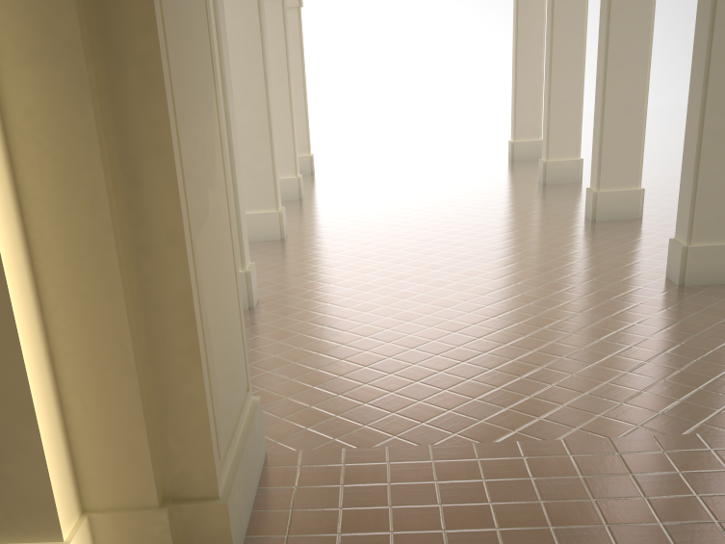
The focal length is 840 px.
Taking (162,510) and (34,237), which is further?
(162,510)

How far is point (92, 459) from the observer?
13.5 feet

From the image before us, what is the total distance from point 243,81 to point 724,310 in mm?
7387

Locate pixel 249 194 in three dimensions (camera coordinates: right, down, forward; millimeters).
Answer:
(-1701, -1135, 13004)

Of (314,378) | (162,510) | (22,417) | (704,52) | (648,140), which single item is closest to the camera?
(22,417)

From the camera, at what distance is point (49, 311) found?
3.92 m

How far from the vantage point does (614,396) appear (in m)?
6.44

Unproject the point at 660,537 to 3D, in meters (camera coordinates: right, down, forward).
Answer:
(1.61, 1.43, 4.47)

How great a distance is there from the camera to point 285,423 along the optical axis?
624 cm

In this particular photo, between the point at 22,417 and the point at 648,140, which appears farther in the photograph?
the point at 648,140

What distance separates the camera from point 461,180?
18.0 metres

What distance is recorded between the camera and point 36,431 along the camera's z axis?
375 centimetres

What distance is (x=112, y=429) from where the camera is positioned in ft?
13.3

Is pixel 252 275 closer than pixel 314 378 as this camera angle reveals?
No

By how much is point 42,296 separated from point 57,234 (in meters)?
0.31

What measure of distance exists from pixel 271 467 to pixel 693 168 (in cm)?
584

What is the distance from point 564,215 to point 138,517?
1064cm

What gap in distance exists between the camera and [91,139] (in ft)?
12.3

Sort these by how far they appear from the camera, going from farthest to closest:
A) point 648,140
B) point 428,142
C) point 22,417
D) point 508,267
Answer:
point 428,142 → point 648,140 → point 508,267 → point 22,417

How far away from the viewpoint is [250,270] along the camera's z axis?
9.37 metres

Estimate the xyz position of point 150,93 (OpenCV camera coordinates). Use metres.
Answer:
(-0.92, -0.76, 3.80)

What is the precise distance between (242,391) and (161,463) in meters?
1.07

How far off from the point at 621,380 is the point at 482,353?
4.18 feet
